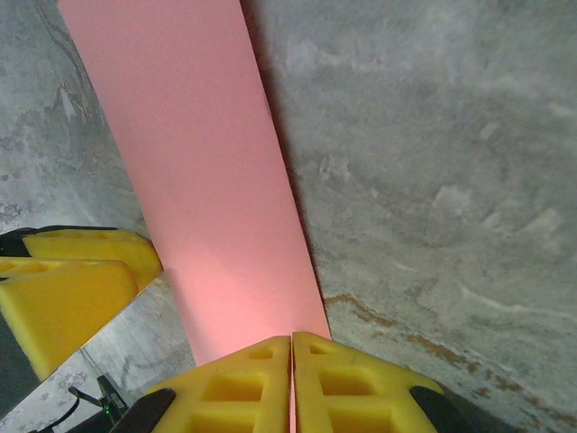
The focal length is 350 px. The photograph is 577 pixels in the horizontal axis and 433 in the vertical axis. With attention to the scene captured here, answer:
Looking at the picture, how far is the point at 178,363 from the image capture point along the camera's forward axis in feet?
0.623

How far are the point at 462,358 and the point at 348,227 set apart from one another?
1.17 inches

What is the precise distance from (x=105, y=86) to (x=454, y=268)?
5.64 inches

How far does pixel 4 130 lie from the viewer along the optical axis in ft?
1.556

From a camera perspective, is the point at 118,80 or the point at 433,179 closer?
the point at 433,179

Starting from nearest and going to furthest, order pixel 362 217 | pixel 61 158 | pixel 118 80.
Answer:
pixel 362 217, pixel 118 80, pixel 61 158

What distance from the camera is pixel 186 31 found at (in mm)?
86

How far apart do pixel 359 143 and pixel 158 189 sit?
9.3 cm

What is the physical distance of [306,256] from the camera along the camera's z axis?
0.261 feet

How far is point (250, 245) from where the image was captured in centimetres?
9.6

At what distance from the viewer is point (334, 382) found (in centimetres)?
7.2

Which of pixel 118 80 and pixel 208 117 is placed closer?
pixel 208 117

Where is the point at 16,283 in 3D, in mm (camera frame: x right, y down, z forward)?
(-84, 21, 108)

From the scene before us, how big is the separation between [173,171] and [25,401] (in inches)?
30.08

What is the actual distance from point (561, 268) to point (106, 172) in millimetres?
188

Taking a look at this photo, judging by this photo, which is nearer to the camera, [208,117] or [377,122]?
[377,122]

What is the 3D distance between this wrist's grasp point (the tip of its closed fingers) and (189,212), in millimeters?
56

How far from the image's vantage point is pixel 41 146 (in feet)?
0.989

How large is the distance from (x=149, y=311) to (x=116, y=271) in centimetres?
8.6

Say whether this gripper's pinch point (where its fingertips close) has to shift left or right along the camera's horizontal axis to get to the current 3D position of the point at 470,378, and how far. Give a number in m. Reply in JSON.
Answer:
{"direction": "right", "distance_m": 0.029}

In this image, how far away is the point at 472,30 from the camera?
43mm

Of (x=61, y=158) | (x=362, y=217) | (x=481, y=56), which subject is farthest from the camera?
(x=61, y=158)

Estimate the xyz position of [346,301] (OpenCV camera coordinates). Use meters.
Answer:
(0.012, 0.018, 0.076)

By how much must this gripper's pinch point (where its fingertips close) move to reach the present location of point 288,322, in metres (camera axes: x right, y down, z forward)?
(-0.002, -0.007, 0.001)

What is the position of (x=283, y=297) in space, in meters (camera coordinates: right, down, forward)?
(-0.002, 0.021, 0.092)

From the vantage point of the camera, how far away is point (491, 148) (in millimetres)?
46

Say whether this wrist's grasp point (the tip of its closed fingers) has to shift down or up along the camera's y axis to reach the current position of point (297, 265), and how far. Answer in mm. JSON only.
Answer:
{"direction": "up", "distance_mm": 24}
